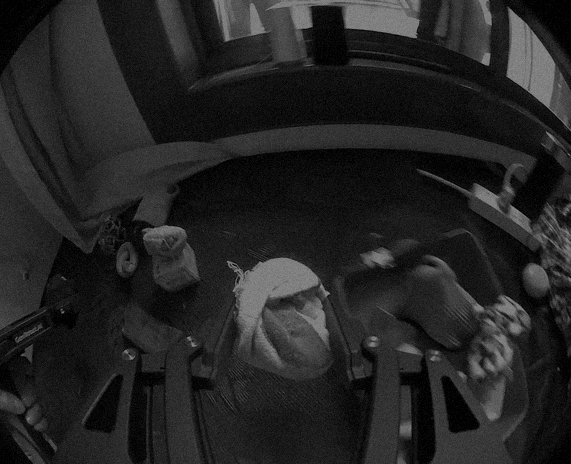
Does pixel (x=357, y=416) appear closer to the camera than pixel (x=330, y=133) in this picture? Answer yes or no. yes
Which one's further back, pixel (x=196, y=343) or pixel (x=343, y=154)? pixel (x=343, y=154)
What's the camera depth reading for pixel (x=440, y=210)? 0.265 meters
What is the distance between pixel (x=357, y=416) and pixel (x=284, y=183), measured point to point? 0.326 meters
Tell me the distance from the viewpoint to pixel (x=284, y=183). 0.334 meters
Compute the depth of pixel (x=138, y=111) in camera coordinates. 0.288 meters
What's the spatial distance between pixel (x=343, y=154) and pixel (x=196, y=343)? 0.369 meters
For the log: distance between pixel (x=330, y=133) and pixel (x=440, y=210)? 0.228 meters
